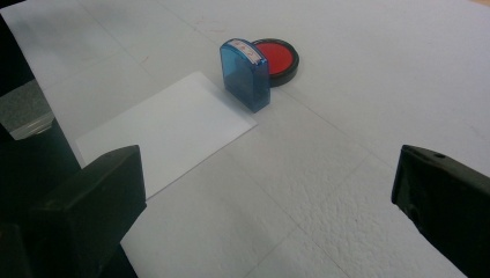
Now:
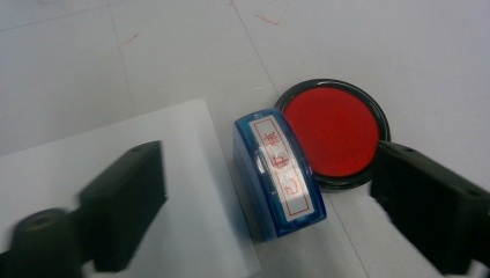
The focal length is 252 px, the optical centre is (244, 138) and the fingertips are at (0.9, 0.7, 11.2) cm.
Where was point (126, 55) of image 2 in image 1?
[146, 66]
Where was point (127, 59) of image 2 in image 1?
[147, 68]
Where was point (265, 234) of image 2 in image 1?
[252, 107]
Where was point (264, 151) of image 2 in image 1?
[236, 47]
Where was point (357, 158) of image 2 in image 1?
[284, 63]
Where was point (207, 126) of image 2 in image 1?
[205, 80]
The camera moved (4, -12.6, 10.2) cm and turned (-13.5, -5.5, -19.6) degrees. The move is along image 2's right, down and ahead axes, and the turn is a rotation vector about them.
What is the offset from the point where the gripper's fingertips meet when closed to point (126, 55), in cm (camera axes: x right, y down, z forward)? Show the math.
Match in image 1: (146, 66)
Lens distortion: small
Without the rotation = (146, 66) rotated by (13.5, 5.5, 19.6) degrees = (206, -29)
Disparity in y = -29 − 55 = -84 px
Pixels from centre = -29 − 138 = -167 px
Depth = (focal length × move down − pixels from centre × move ahead) ÷ disparity = (252 × (-12.6) − (-167) × 10.2) ÷ (-84) = (-3175.2 − (-1703.4)) ÷ (-84) = -1471.8 ÷ (-84) = 17.5 cm
Right of the camera = (x − centre x) × depth ÷ focal length = (126 − 244) × 17.5 ÷ 252 = -8.2 cm
Down from the camera = (y − centre y) × depth ÷ focal length = (55 − 138) × 17.5 ÷ 252 = -5.8 cm
From the fingertips = (right, down, depth) − fingertips = (-8.2, -5.8, 17.5) − (0.9, 0.7, 11.2) = (-9.1, -6.5, 6.3) cm
Would the fingertips close on that exact spot? no
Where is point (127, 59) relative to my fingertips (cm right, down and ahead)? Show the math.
Match in image 1: (147, 68)
Lens distortion: small
Without the rotation = (147, 68) rotated by (13.5, 5.5, 19.6) degrees = (206, -26)
Disparity in y = -26 − 59 = -85 px
Pixels from centre = -26 − 138 = -164 px
Depth = (focal length × move down − pixels from centre × move ahead) ÷ disparity = (252 × (-12.6) − (-164) × 10.2) ÷ (-85) = (-3175.2 − (-1672.8)) ÷ (-85) = -1502.4 ÷ (-85) = 17.7 cm
Right of the camera = (x − centre x) × depth ÷ focal length = (127 − 244) × 17.7 ÷ 252 = -8.2 cm
Down from the camera = (y − centre y) × depth ÷ focal length = (59 − 138) × 17.7 ÷ 252 = -5.5 cm
From the fingertips = (right, down, depth) − fingertips = (-8.2, -5.5, 17.7) − (0.9, 0.7, 11.2) = (-9.1, -6.2, 6.5) cm
Would the fingertips close on that exact spot? no
